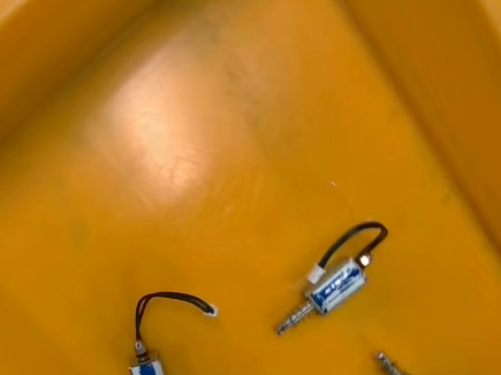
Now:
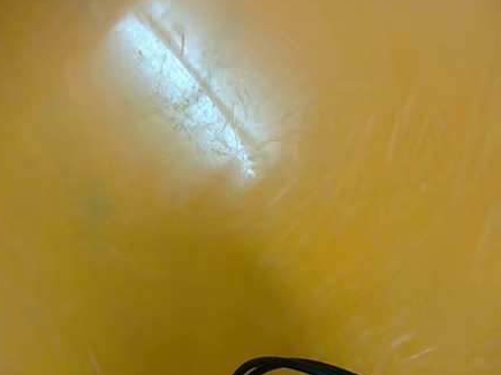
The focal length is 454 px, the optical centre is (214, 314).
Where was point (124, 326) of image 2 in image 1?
[92, 284]
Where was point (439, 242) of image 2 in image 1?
[235, 249]
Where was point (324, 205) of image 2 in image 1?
[183, 231]
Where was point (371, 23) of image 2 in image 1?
[202, 155]
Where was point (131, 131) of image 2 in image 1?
[97, 197]
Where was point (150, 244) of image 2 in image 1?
[105, 247]
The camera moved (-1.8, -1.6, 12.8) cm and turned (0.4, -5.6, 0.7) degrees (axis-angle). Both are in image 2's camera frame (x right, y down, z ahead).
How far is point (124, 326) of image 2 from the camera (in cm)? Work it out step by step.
Same point in image 1: (92, 284)
Lens distortion: small
Without the rotation = (92, 284) rotated by (-0.4, 5.6, -0.7) degrees = (138, 289)
Disparity in y = 289 − 326 = -37 px
Pixels from centre = 289 − 314 = -25 px
Depth = (focal length × move down − pixels from centre × move ahead) ÷ disparity = (454 × (-1.6) − (-25) × 12.8) ÷ (-37) = (-726.4 − (-320)) ÷ (-37) = -406.4 ÷ (-37) = 11.0 cm
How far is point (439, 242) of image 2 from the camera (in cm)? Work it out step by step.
Same point in image 1: (235, 249)
Lens distortion: small
Without the rotation = (235, 249) rotated by (-0.4, 5.6, -0.7) degrees = (279, 251)
Disparity in x = 279 − 439 = -160 px
Pixels from centre = 279 − 214 = 65 px
Depth = (focal length × move right − pixels from centre × move ahead) ÷ disparity = (454 × (-1.8) − 65 × 12.8) ÷ (-160) = (-817.2 − 832) ÷ (-160) = -1649.2 ÷ (-160) = 10.3 cm
